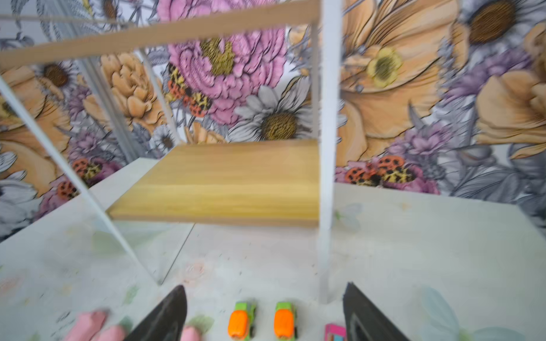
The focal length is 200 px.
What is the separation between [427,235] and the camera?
0.377 m

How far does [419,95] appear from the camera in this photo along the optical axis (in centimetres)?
40.7

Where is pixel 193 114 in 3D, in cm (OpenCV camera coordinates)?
(-25.2, -16.3, 62.3)

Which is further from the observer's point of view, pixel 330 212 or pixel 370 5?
pixel 370 5

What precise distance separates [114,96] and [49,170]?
0.984 feet

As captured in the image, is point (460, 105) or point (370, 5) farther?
point (460, 105)

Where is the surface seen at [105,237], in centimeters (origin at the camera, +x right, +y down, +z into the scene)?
(-39.4, 14.7, 44.3)

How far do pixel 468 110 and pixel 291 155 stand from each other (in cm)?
35.1

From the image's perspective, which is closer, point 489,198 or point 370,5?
point 370,5

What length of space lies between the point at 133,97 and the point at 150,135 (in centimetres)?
12.9

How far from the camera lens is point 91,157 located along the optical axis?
2.218 ft

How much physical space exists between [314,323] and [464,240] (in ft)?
1.009

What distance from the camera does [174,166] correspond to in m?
0.341

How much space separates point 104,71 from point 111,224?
65.7 centimetres

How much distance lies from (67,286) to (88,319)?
137 millimetres

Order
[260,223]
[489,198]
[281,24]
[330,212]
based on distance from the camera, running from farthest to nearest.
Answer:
[489,198]
[260,223]
[330,212]
[281,24]

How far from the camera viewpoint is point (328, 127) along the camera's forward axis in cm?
15.8

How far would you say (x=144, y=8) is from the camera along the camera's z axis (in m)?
0.514

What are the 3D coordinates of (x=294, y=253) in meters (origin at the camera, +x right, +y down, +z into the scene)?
(0.039, 0.147, 0.369)

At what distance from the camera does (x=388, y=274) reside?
0.324 metres

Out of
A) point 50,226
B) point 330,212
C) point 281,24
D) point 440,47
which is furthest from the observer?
point 50,226

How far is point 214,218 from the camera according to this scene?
0.230 m

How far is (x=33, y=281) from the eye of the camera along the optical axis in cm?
36.3
